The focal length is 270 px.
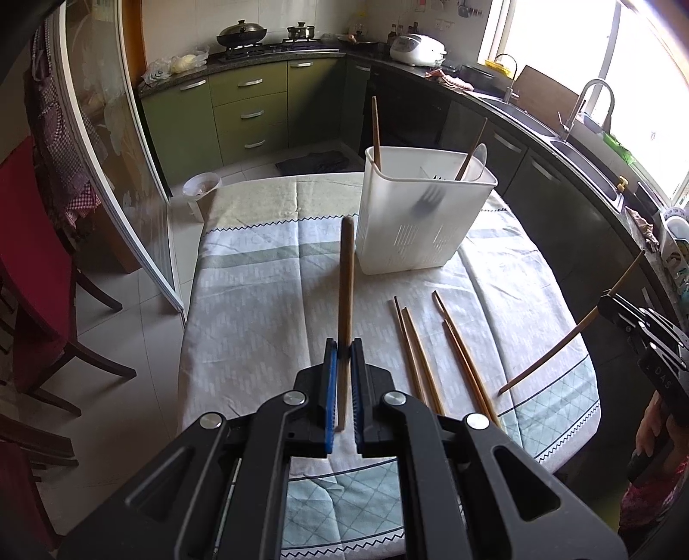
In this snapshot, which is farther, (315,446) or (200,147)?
(200,147)

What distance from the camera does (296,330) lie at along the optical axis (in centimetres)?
29.7

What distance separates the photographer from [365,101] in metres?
1.319

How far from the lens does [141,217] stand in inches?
31.51

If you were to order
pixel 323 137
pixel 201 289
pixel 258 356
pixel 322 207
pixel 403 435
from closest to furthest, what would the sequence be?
pixel 403 435 → pixel 258 356 → pixel 201 289 → pixel 322 207 → pixel 323 137

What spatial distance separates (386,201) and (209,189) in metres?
1.423

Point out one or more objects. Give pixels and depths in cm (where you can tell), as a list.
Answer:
- sink (590,169)
- table (259,301): 31.4 cm
- white utensil basket (414,232): 28.6 cm
- glass sliding door (108,163)
- wooden chopstick (346,280)

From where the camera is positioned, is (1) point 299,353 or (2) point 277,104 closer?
(1) point 299,353

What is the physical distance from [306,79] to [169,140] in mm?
898

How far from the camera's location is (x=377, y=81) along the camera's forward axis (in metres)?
1.140

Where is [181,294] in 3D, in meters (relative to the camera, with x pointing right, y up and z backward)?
(-0.756, -0.055, -1.089)

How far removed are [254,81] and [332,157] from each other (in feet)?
2.564

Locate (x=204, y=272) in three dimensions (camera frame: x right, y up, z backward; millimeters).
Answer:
(-187, 13, -328)

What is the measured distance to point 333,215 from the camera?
408mm

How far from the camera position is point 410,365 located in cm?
28.3

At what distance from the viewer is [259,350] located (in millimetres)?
280

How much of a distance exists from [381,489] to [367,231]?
27.5 cm

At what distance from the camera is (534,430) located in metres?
0.236
